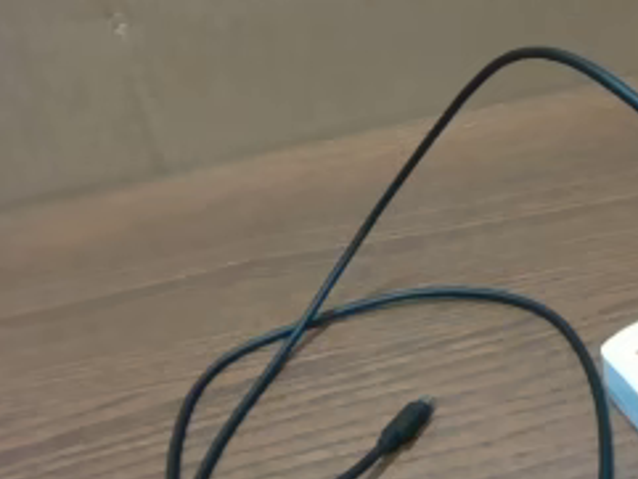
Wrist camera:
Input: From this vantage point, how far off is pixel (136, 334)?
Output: 481 millimetres
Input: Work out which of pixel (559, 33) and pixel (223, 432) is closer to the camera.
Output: pixel (223, 432)
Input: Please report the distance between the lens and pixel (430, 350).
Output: 403 millimetres
